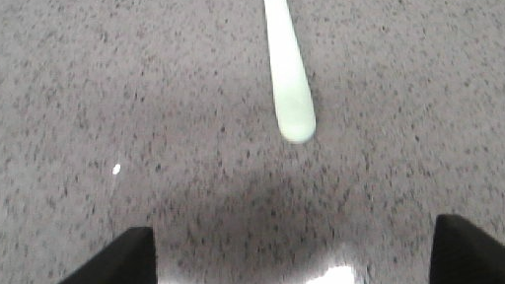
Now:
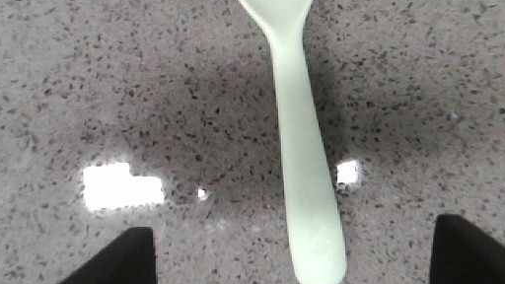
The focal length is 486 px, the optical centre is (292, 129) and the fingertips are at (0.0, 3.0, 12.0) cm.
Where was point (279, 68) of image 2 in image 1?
out of view
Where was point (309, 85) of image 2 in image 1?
[285, 0]
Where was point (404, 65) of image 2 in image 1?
out of view
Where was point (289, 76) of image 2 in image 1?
out of view
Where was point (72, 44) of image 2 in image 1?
out of view
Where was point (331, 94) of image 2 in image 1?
[302, 12]
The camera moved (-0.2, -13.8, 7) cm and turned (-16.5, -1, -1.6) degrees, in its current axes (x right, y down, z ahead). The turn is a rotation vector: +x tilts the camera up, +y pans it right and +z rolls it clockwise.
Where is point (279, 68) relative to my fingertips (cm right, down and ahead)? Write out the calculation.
In image 1: out of view, so can't triangulate
Estimated depth ≈ 18.0 cm
Right of the camera = (x − centre x) × depth ÷ focal length = (279 − 292) × 18.0 ÷ 486 = -0.5 cm
Down from the camera = (y − centre y) × depth ÷ focal length = (68 − 129) × 18.0 ÷ 486 = -2.3 cm
Offset = (right, down, depth) − fingertips = (-0.5, -2.3, 18.0) − (0.0, 3.0, 12.0) = (-0.5, -5.3, 6.0) cm
Between the fingers? no
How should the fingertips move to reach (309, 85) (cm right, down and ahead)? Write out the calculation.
In image 1: (285, 0)
Lens distortion: small
Without the rotation = (285, 0) rotated by (16.5, 1, 1.6) degrees = (299, -167)
Shift in y = -167 − 85 = -252 px
Pixels from centre = -167 − 129 = -296 px
Depth = (focal length × move down − pixels from centre × move ahead) ÷ shift = (486 × (-13.8) − (-296) × 7) ÷ (-252) = (-6706.8 − (-2072)) ÷ (-252) = -4634.8 ÷ (-252) = 18.4 cm
Right of the camera = (x − centre x) × depth ÷ focal length = (309 − 292) × 18.4 ÷ 486 = 0.6 cm
Down from the camera = (y − centre y) × depth ÷ focal length = (85 − 129) × 18.4 ÷ 486 = -1.7 cm
Offset = (right, down, depth) − fingertips = (0.6, -1.7, 18.4) − (0.0, 3.0, 12.0) = (0.6, -4.7, 6.4) cm
Between the fingers? no
